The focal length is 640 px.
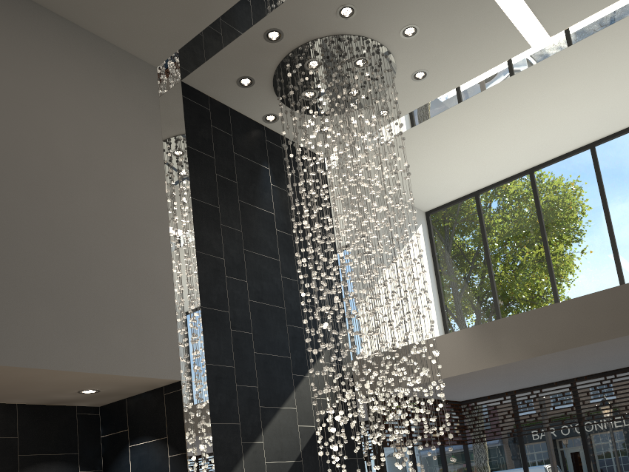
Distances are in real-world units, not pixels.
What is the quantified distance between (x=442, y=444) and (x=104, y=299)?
5.27 metres

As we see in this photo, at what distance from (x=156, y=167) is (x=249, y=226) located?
3.97 feet

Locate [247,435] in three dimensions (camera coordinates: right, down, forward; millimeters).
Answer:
(-649, 1890, 5898)

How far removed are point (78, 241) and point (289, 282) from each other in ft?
8.43

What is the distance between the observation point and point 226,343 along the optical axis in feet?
20.1

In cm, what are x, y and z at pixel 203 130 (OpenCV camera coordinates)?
(-115, -105, 699)

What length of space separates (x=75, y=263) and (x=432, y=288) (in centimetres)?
610

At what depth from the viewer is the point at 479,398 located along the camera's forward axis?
29.9 ft

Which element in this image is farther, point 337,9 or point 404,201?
point 404,201

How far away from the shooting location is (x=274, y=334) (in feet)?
22.1

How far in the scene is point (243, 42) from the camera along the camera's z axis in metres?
6.60

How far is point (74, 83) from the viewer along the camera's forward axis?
19.3 ft

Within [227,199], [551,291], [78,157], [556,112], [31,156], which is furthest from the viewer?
[551,291]

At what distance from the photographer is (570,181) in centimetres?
921

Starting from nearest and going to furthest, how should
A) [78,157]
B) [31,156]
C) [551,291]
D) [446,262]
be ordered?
[31,156] < [78,157] < [551,291] < [446,262]

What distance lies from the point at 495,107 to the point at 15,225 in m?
5.61

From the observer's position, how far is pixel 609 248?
8.61m

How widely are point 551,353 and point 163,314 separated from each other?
3880 millimetres

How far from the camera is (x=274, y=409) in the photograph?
248 inches

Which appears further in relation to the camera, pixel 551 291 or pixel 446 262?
pixel 446 262

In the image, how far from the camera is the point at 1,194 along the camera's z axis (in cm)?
493

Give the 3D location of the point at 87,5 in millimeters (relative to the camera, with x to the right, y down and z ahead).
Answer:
(-1915, -1895, 5980)

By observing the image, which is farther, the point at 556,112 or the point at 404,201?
the point at 404,201
